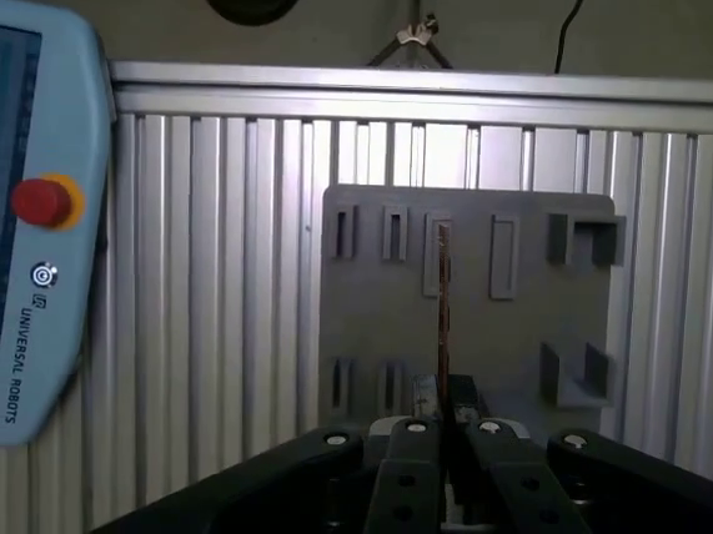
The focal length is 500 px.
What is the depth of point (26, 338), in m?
0.323
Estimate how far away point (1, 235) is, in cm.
32.2
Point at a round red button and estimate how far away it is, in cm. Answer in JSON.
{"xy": [40, 200], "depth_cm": 30.0}
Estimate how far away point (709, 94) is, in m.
0.350
